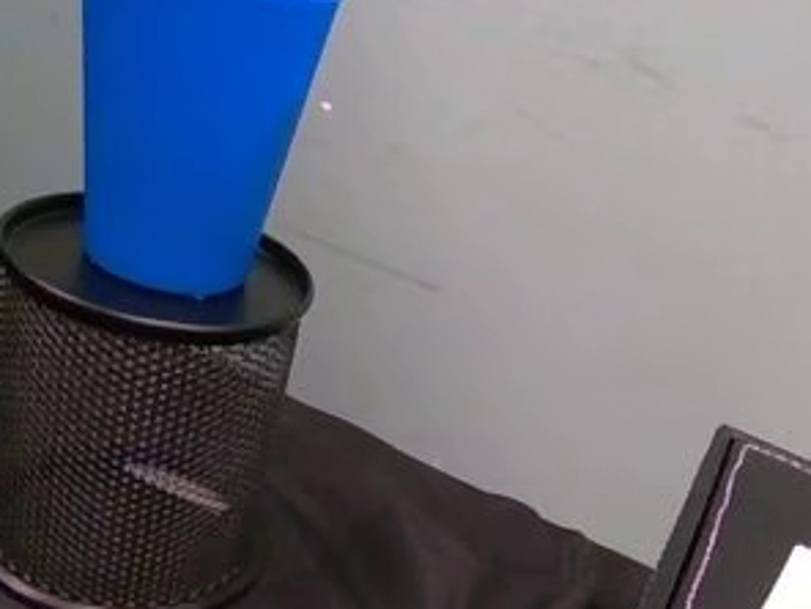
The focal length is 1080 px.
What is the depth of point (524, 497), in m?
0.78
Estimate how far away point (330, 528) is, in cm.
37.7
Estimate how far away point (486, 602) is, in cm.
36.8
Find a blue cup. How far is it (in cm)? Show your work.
Position in the image: (206, 31)
Endpoints: (85, 84), (290, 146)
Size in the image = √((290 - 85)² + (146 - 84)²) = 214 px
Real size ≈ 5.0 cm
Distance = focal length · real size / size in the image = 1080 · 5.0 / 214 = 25.2 cm
